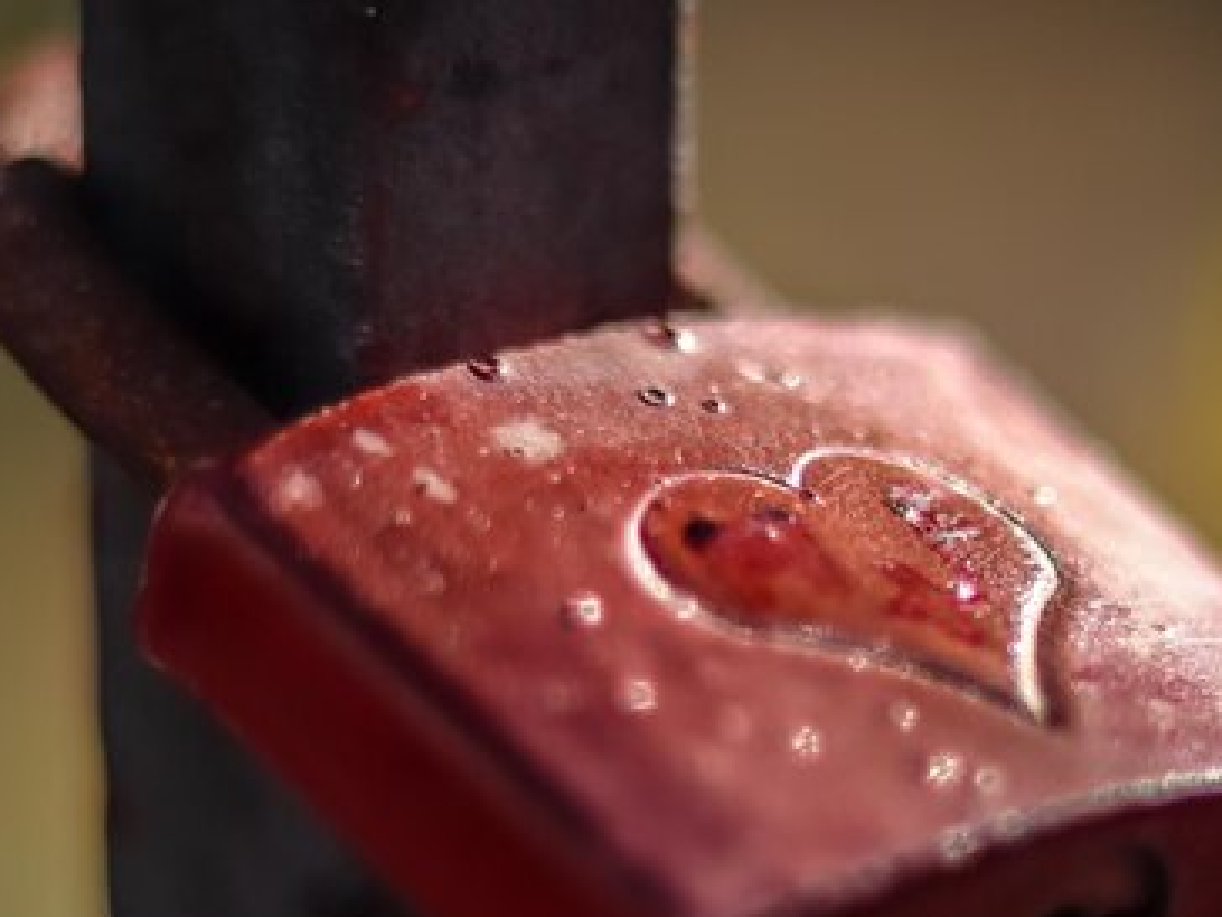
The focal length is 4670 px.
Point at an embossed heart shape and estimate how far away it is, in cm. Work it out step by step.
Position in the image: (864, 569)
Edge pixels: (642, 508), (1045, 613)
Span in the image = √((1045 - 642)² + (613 - 508)²) = 416 px
Physical span ≈ 1.5 cm
Depth = focal length × physical span / span in the image = 4670 × 1.5 / 416 = 16.8 cm
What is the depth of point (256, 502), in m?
0.169
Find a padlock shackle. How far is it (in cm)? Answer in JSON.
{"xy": [102, 303], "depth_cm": 18.0}
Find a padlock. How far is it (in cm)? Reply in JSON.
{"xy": [746, 680], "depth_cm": 16.2}
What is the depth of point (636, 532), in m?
0.170
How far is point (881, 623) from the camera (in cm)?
16.8
